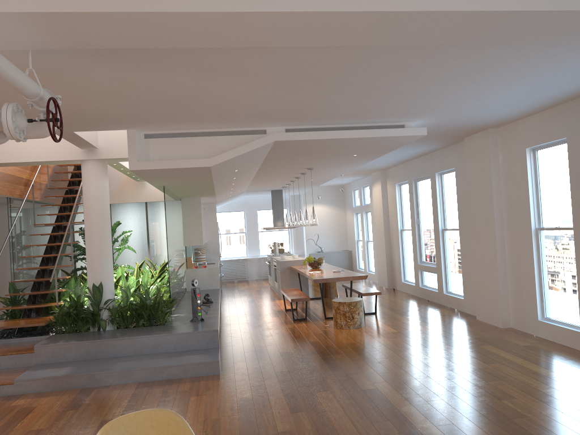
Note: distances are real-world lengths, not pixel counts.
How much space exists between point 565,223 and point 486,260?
4.82 ft

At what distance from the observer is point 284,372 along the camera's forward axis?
5353 mm

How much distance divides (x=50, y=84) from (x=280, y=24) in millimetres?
2005

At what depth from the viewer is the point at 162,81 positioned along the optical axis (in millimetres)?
3808

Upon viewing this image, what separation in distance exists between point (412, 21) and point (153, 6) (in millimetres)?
1370

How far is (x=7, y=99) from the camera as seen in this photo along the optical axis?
159 inches

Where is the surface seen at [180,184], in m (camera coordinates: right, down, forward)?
(-1.60, -0.48, 7.35)

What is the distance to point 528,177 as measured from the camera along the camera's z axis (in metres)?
6.22

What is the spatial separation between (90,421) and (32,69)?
2.93 metres

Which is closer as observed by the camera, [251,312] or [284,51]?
[284,51]

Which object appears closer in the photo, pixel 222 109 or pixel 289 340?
pixel 222 109

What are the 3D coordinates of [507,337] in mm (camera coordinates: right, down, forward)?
(2706, 1496, 6241)

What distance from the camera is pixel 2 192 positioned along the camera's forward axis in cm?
730

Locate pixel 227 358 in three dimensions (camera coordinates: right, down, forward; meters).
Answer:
(-0.75, 1.71, 6.07)

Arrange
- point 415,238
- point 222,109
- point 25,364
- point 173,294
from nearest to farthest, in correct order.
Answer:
point 222,109
point 25,364
point 173,294
point 415,238

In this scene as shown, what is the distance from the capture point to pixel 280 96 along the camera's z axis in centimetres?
447

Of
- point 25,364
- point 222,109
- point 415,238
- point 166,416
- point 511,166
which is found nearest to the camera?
point 166,416

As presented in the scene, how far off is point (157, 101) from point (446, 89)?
260 centimetres

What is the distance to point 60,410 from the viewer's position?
4594 millimetres

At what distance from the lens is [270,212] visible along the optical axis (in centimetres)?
1576

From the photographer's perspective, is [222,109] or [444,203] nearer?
[222,109]

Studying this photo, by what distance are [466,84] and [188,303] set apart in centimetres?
578

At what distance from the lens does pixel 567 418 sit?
146 inches
